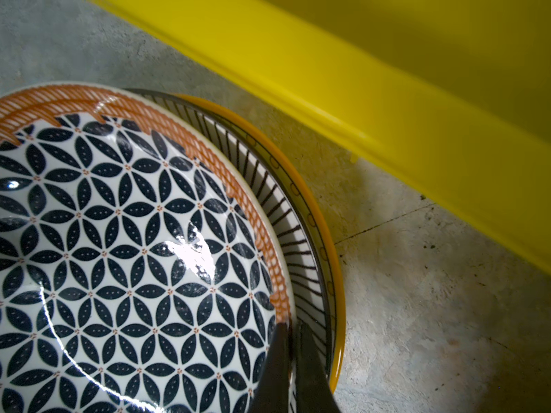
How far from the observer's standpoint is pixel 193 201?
0.128 metres

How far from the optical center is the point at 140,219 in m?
0.139

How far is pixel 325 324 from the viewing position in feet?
0.307

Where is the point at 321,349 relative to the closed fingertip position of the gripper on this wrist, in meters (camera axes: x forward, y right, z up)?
(0.000, 0.013, -0.006)

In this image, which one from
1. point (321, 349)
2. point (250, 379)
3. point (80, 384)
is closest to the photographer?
point (321, 349)

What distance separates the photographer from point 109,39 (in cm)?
17.3

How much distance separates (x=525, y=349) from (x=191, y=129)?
191 mm

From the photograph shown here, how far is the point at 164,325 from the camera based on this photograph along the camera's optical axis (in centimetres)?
14.4

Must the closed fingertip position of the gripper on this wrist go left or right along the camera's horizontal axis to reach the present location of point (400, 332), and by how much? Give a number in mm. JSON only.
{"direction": "right", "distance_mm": 65}

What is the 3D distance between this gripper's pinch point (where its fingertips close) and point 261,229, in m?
0.042

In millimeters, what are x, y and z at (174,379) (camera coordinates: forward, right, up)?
(143, -59, -95)

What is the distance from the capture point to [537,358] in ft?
0.357

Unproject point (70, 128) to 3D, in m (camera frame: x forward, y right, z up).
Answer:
(0.128, -0.106, 0.038)

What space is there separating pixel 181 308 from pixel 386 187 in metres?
0.133

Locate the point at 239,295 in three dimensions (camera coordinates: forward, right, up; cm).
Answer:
(12.8, -1.9, -4.5)

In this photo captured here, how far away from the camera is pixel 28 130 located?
129 mm

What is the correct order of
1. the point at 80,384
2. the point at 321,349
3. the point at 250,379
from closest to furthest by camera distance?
1. the point at 321,349
2. the point at 250,379
3. the point at 80,384

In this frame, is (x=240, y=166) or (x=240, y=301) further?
(x=240, y=301)

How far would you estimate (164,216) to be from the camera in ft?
0.446

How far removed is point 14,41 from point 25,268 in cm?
17.5

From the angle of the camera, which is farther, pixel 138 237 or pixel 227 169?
pixel 138 237

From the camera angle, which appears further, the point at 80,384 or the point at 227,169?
the point at 80,384

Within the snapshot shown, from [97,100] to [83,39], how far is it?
4.30 inches

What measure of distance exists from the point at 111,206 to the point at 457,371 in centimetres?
21.1

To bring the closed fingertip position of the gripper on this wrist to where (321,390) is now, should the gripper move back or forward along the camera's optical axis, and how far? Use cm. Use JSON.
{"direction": "back", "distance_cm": 3.3}

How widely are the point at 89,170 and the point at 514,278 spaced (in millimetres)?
232

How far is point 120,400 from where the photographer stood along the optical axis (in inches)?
5.90
